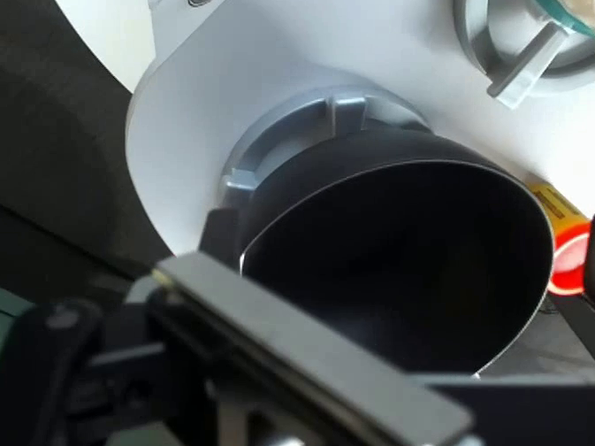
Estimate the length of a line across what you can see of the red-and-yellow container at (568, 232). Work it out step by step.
Real span ≈ 6.5 cm
Opposite edges: (556, 190), (577, 295)
Span in the image = √((577 - 556)² + (295 - 190)²) = 107 px
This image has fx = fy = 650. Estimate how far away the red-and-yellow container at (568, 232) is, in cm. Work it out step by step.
Depth = focal length × real span / span in the image = 650 × 6.5 / 107 = 39.5 cm
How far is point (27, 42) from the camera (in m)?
1.506
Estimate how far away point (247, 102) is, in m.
0.335
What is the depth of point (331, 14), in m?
0.319
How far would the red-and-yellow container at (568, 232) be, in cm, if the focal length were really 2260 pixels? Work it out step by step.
Depth = focal length × real span / span in the image = 2260 × 6.5 / 107 = 137.3 cm
